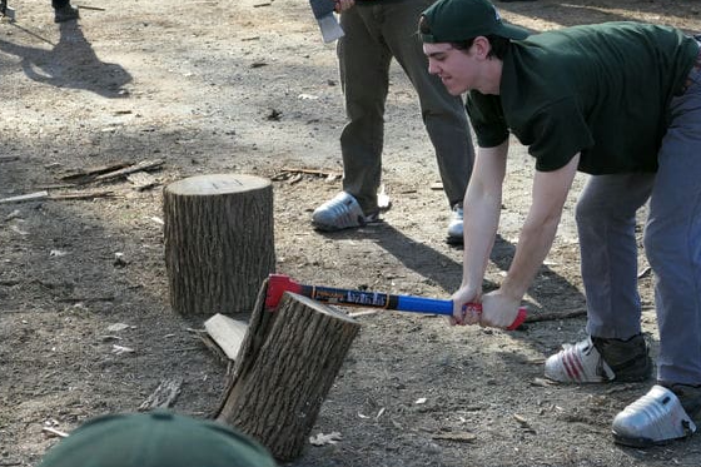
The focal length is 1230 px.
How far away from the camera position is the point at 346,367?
16.3ft

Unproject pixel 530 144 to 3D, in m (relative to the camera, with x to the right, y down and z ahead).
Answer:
(0.57, -0.28, 3.89)

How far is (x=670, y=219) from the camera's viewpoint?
13.4 ft

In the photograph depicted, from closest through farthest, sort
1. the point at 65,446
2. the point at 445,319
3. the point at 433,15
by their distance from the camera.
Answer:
the point at 65,446, the point at 433,15, the point at 445,319

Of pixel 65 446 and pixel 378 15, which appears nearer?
pixel 65 446

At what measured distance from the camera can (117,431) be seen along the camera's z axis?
120 cm

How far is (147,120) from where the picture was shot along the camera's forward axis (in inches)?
340

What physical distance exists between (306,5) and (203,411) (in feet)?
26.3

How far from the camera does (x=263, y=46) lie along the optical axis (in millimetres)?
10556

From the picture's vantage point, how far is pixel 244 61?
10.1 m

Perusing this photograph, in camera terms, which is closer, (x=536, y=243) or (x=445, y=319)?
(x=536, y=243)

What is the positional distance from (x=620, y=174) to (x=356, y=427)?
1.31 meters

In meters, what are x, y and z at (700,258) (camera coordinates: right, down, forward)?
(1.17, 0.08, 4.14)

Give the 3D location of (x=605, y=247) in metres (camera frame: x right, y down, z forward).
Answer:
(0.93, 0.05, 4.50)

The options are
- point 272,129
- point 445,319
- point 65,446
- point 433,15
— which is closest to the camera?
point 65,446

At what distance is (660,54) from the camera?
160 inches

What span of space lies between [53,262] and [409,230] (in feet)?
5.98

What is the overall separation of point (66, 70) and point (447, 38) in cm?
695

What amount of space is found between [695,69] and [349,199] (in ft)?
8.74

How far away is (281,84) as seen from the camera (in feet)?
30.6

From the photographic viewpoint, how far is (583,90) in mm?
3872

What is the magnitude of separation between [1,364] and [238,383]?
133cm

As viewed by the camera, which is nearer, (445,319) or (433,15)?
(433,15)
